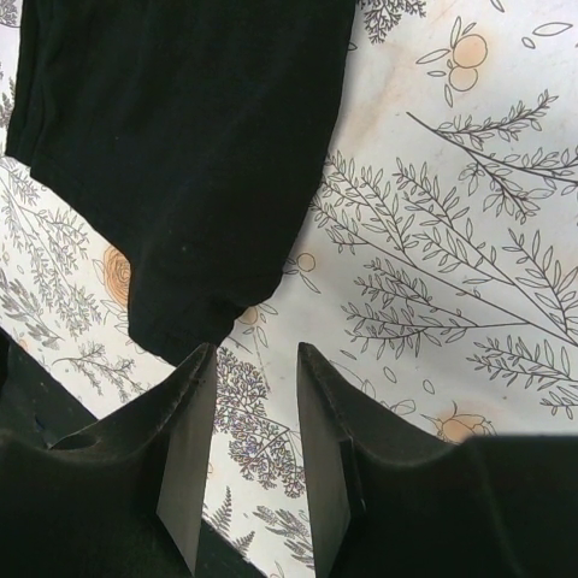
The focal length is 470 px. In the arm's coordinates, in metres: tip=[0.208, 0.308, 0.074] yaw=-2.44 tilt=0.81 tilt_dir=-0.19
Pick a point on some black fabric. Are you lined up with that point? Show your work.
Black fabric: at (178, 119)
Going straight down, the gripper lands at: (336, 308)
Gap right in the picture ≈ -0.075 m
Gap up in the picture ≈ 0.077 m
Picture right, in the arm's axes = (cos(yaw), sin(yaw)) = (cos(-2.44), sin(-2.44)) = (-0.764, -0.645)
Picture up, in the arm's axes = (-sin(yaw), cos(yaw)) = (0.645, -0.764)
Move = gap right × picture right + gap up × picture up = -0.075 × (-0.764, -0.645) + 0.077 × (0.645, -0.764) = (0.107, -0.010) m
Goal = tip + move = (0.208, 0.308) + (0.107, -0.010) = (0.315, 0.298) m
Length of the move = √(0.107² + (-0.010)²) = 0.107 m
Lined up (within 0.02 m)? 0.107 ≥ 0.02, so no
